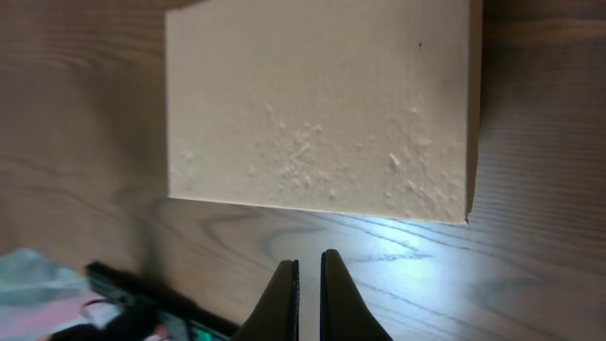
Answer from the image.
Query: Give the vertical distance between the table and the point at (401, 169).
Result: ~11.7 cm.
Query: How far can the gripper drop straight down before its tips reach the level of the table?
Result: ~20.5 cm.
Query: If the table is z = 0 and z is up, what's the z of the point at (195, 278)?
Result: ~0.0 cm.
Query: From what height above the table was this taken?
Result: ~27.4 cm.
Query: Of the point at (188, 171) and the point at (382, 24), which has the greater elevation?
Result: The point at (188, 171).
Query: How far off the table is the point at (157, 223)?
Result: ~0.0 cm.
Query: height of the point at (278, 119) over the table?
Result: ~11.1 cm.
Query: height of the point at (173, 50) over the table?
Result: ~10.4 cm.
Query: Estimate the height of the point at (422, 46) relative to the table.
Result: ~10.3 cm.
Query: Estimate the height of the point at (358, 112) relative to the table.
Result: ~10.8 cm.
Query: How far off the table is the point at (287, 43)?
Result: ~10.2 cm.
